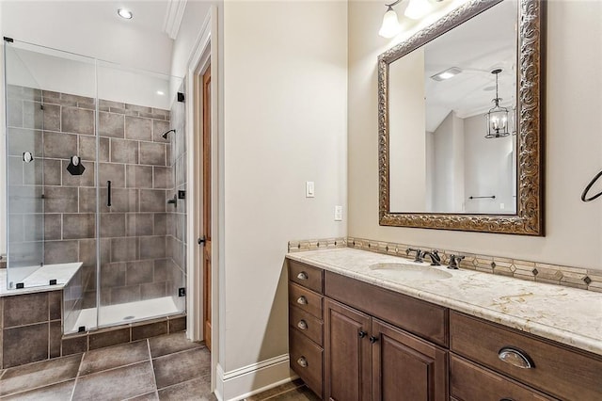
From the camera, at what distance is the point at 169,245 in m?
3.30

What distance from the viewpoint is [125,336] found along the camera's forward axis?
2.39 metres

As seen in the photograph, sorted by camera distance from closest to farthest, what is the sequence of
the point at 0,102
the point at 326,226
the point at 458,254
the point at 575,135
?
the point at 575,135
the point at 458,254
the point at 326,226
the point at 0,102

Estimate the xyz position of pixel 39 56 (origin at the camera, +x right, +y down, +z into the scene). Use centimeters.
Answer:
(-249, -137, 269)

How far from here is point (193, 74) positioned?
250cm

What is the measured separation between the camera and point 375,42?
1.97 meters

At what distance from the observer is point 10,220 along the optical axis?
2.34 metres

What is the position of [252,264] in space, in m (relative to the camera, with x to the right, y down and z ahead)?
(-0.30, 0.40, 1.77)

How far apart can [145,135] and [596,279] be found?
12.4 ft

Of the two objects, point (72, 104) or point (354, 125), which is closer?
point (354, 125)

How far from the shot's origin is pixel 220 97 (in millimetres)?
1735

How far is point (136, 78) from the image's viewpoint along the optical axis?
3.10 metres

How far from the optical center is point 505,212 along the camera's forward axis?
1.29 meters

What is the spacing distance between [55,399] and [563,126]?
296 centimetres

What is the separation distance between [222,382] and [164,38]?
3.72 meters

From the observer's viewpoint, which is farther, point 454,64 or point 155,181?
point 155,181

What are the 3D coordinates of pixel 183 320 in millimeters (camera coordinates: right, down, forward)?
(-1093, 1119, 2635)

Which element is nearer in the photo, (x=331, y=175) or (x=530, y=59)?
(x=530, y=59)

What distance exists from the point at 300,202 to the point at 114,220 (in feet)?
7.71

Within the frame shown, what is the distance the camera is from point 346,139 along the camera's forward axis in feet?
7.16

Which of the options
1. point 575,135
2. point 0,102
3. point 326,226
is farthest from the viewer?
point 0,102

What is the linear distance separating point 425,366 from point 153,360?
6.54 feet

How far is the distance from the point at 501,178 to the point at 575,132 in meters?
0.31
